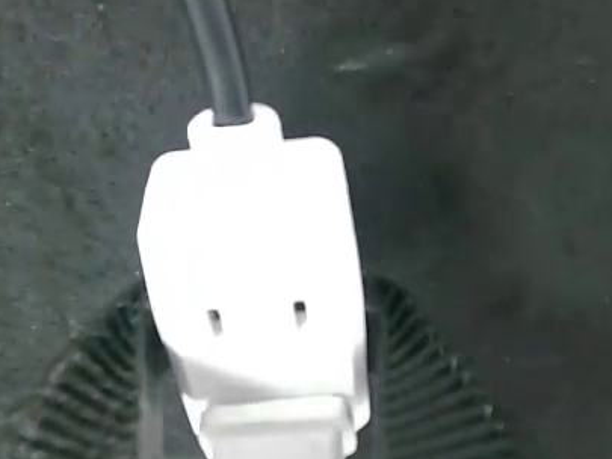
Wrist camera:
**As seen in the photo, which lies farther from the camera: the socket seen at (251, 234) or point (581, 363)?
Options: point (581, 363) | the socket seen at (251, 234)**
point (581, 363)

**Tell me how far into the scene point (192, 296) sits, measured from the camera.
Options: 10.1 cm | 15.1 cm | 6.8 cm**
10.1 cm

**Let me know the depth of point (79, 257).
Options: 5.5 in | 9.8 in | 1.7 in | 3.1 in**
5.5 in

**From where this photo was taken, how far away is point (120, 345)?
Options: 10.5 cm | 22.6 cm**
10.5 cm

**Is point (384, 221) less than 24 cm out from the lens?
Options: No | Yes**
Yes

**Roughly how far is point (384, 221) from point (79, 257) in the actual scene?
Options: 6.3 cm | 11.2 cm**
6.3 cm

